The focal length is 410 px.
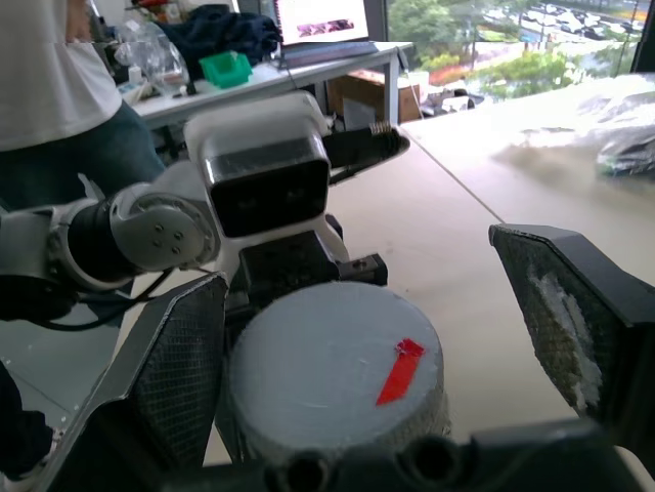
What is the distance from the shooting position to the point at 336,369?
85 mm

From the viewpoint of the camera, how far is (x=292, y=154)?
0.133m

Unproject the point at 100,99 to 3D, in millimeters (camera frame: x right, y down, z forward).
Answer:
(-553, -362, 982)

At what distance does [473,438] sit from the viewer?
4.8 centimetres

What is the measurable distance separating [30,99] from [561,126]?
3.501 ft

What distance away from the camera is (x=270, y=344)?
0.291 ft

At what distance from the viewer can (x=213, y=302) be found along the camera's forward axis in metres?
0.094

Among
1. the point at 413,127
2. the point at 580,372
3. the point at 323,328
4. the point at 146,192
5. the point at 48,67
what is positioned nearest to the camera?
the point at 580,372

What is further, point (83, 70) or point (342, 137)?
point (83, 70)

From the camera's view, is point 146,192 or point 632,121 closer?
point 146,192

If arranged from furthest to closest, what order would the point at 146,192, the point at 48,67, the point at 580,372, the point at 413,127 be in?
the point at 48,67
the point at 413,127
the point at 146,192
the point at 580,372

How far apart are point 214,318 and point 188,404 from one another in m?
0.023

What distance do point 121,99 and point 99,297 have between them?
3.083 feet

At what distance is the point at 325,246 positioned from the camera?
6.64 inches

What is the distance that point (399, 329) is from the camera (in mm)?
85

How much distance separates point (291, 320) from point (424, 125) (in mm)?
629

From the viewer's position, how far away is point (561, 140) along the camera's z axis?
0.499 m

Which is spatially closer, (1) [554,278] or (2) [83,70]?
(1) [554,278]

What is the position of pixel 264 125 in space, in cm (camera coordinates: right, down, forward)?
(-2.0, -4.1, 13.7)

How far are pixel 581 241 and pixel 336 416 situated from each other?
0.188 feet

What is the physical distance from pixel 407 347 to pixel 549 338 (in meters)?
0.027

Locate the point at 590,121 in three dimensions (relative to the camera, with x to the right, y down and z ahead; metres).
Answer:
(0.330, -0.154, 0.491)

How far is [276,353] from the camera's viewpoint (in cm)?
8.7
